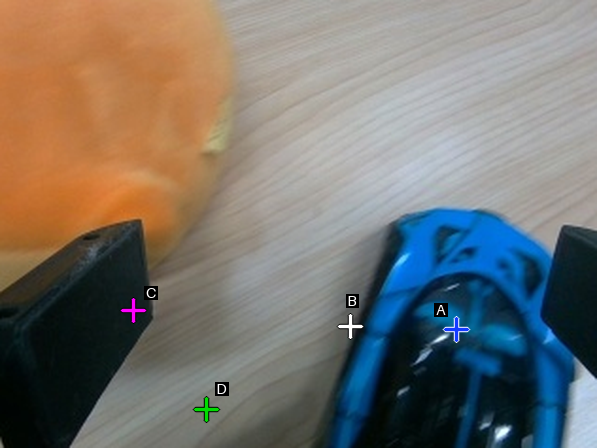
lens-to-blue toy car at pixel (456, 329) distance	0.12 m
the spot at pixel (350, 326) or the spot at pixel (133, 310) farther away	the spot at pixel (350, 326)
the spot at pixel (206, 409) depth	0.14 m
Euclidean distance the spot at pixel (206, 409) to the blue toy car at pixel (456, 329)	0.09 m
